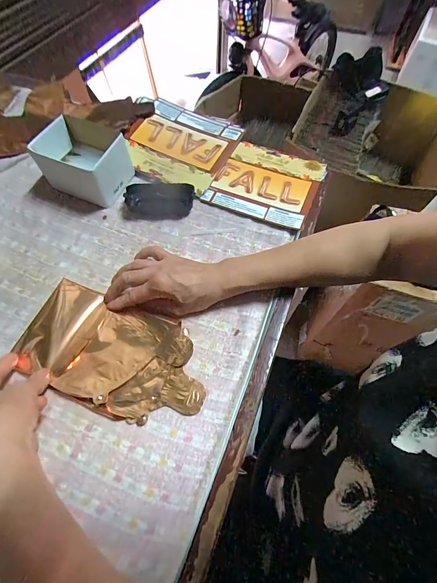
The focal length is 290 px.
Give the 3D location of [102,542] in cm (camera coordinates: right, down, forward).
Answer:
(-11.3, 24.5, 28.6)

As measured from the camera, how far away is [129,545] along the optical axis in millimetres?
285

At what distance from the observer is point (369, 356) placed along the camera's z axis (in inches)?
34.33

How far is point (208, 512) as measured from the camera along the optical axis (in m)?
0.29

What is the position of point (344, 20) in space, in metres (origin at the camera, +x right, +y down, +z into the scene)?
(0.855, -1.835, 1.990)

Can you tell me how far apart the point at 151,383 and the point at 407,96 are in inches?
48.29

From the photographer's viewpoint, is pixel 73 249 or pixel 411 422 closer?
pixel 411 422

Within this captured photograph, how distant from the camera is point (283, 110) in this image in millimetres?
1277

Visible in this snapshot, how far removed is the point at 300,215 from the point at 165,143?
0.28 metres

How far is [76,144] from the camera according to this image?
504 millimetres

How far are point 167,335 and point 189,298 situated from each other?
5.7 cm

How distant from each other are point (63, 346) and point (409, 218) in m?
0.45

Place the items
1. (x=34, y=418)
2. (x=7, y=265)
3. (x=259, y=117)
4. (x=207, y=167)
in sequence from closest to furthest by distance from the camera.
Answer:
(x=34, y=418) < (x=7, y=265) < (x=207, y=167) < (x=259, y=117)

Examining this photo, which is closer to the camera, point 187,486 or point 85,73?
point 187,486

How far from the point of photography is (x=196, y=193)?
496mm

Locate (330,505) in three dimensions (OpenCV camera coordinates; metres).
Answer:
(0.083, 0.159, 0.219)

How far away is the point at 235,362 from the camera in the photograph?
373mm

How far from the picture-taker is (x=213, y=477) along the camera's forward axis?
30.8cm

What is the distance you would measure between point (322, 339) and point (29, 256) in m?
0.81

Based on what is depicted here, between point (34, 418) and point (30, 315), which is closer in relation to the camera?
point (34, 418)

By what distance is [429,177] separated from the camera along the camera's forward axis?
3.763ft

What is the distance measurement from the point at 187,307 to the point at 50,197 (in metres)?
0.31

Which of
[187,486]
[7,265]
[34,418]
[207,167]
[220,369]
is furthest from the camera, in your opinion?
[207,167]
